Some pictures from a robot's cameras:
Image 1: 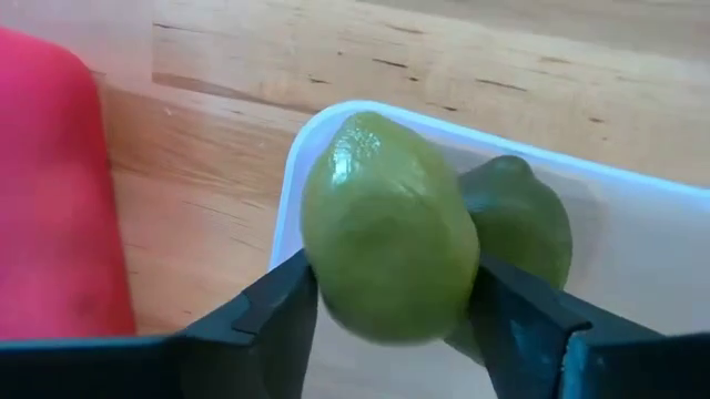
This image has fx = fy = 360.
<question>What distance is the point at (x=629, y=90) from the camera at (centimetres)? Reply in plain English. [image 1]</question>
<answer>Depth: 14 centimetres.</answer>
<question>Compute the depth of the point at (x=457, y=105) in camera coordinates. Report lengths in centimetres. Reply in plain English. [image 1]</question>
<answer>Looks like 15 centimetres.</answer>
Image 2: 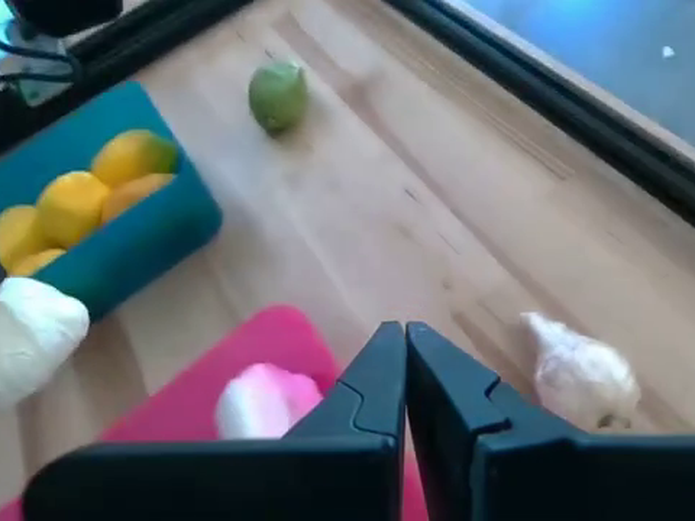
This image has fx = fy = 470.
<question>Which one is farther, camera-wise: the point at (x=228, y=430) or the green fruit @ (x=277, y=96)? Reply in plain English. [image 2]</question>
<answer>The green fruit @ (x=277, y=96) is further away.</answer>
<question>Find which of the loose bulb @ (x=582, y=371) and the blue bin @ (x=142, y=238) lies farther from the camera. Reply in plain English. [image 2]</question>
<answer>The blue bin, by depth.</answer>
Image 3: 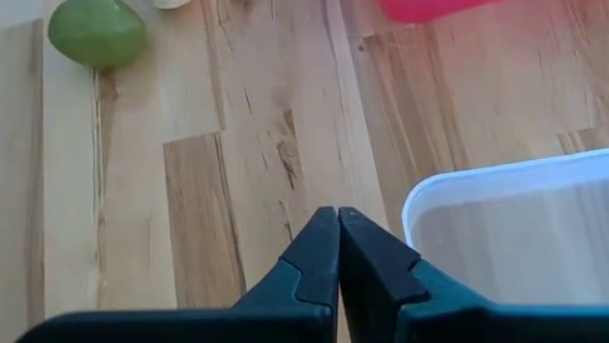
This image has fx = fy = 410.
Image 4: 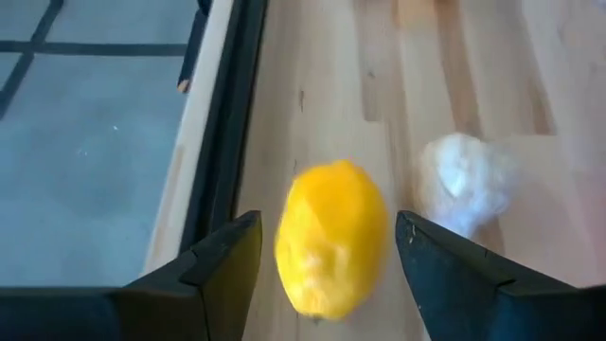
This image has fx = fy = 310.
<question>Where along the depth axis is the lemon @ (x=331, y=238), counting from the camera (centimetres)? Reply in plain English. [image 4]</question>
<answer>It's about 11 centimetres away.</answer>
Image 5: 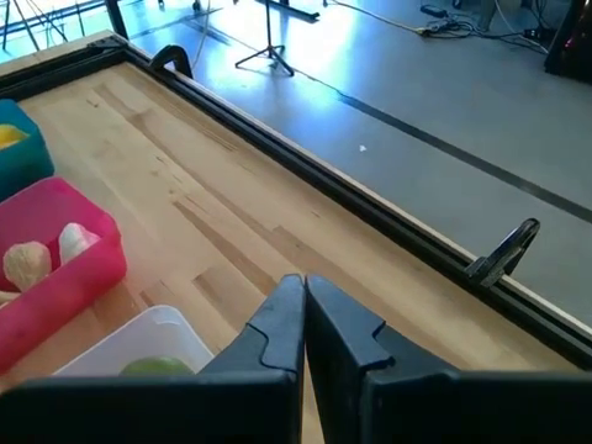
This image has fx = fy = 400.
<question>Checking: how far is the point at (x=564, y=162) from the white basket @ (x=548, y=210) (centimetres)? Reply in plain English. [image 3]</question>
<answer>I'd say 3 centimetres.</answer>
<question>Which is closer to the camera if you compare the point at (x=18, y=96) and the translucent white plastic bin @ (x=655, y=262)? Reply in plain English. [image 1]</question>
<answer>The closer one is the point at (x=18, y=96).</answer>
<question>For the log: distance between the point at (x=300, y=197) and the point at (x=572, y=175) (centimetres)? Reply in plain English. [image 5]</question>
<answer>Roughly 180 centimetres.</answer>
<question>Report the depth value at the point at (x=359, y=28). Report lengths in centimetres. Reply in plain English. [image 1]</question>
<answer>It's 14 centimetres away.</answer>
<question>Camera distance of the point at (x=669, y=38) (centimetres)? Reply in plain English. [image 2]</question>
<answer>The point at (x=669, y=38) sits about 141 centimetres away.</answer>
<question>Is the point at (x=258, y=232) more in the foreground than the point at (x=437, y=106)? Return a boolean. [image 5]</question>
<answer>true</answer>
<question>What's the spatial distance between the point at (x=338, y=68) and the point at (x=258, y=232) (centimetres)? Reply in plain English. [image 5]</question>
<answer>Around 232 centimetres, point to point.</answer>
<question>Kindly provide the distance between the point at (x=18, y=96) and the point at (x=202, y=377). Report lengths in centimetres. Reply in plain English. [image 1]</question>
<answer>About 14 centimetres.</answer>
